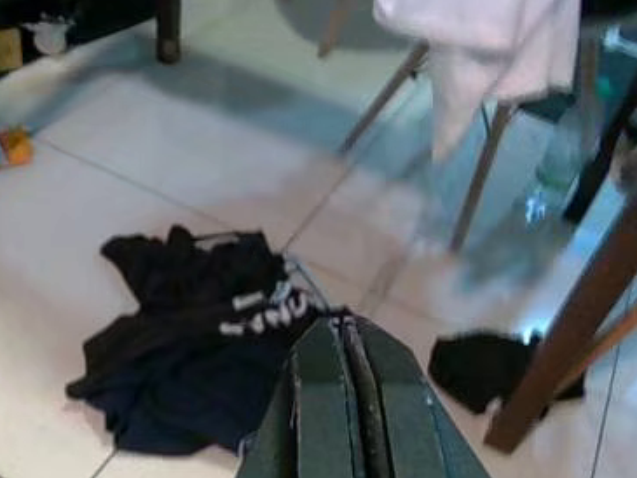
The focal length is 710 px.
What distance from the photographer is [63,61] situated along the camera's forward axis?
145.4 cm

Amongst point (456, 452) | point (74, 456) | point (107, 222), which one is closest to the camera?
point (456, 452)

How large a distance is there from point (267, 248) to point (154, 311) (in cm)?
24.1

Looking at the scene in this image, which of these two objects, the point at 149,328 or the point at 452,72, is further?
the point at 149,328

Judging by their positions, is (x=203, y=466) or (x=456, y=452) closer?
(x=456, y=452)

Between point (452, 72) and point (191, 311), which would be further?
point (191, 311)

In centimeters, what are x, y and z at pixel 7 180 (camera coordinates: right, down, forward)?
(-52.9, -10.0, 117.1)

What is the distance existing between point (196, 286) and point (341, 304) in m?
0.236

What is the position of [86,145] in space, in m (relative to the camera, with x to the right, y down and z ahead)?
(-0.427, -0.171, 1.276)

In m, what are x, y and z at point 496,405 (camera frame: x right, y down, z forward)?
(0.242, 0.228, 0.973)

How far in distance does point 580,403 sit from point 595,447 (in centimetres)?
6.9

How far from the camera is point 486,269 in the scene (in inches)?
47.38

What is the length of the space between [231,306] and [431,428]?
2.857 ft

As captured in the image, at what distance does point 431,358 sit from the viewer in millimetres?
1030

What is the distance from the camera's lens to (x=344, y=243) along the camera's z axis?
120.0cm

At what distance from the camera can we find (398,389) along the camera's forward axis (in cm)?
8.5

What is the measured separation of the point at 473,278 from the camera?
1.185 m

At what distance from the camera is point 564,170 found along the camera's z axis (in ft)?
4.151

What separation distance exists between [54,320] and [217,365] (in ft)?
0.860

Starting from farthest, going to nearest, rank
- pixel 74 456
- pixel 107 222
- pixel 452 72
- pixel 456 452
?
pixel 107 222 > pixel 74 456 > pixel 452 72 > pixel 456 452

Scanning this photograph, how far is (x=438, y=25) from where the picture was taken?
0.587 meters

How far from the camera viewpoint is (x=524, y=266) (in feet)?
4.018

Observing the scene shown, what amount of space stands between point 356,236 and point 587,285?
50.8 centimetres
